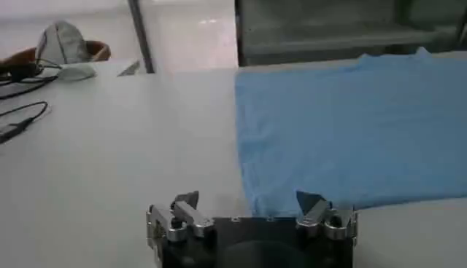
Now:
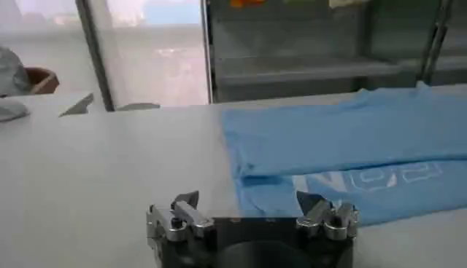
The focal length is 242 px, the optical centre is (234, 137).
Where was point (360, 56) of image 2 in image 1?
[394, 23]
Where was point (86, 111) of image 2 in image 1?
[135, 74]
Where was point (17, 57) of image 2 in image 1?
[79, 31]
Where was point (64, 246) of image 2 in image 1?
[129, 142]
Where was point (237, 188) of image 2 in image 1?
[235, 119]
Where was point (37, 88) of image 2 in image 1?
[94, 58]
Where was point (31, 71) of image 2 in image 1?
[89, 44]
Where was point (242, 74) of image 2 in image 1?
[268, 44]
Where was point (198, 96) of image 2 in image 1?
[229, 66]
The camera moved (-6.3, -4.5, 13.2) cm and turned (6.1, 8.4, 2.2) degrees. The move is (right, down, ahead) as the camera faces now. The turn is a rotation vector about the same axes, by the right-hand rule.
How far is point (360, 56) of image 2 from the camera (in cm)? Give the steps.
In image 1: (394, 23)
Lens distortion: small
With the camera's turn undone = (394, 23) rotated by (-6.1, -8.4, -2.2) degrees = (339, 56)
Shift in x = 339 - 360 = -21 px
Pixels from centre = 339 - 234 = 105 px
Depth = (focal length * move right - pixels from centre * move ahead) / shift = (242 * (-6.3) - 105 * 13.2) / (-21) = (-1524.6 - 1386) / (-21) = -2910.6 / (-21) = 138.6 cm
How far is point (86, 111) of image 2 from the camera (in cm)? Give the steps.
In image 1: (135, 74)
Lens distortion: small
With the camera's turn undone = (135, 74) rotated by (-6.1, -8.4, -2.2) degrees = (91, 102)
Shift in y = 102 - 111 = -9 px, too small to triangulate
Depth ~ 65.8 cm
